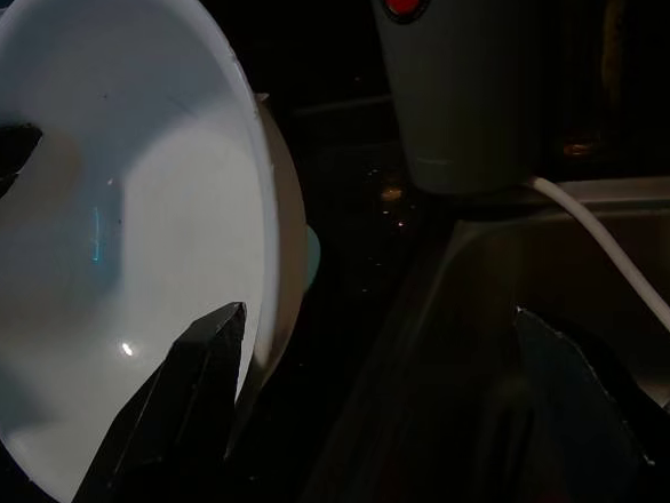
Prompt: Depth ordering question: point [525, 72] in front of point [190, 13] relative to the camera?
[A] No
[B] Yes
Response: [A]

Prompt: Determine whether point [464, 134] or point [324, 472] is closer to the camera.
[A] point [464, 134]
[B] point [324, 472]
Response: [B]

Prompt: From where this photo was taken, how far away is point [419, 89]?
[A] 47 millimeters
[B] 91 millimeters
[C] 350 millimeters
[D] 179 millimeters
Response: [C]

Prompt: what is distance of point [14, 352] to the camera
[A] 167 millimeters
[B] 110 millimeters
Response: [A]

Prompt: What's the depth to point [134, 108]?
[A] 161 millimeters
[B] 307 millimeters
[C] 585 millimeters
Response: [A]

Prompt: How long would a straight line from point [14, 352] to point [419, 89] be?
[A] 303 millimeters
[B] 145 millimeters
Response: [A]

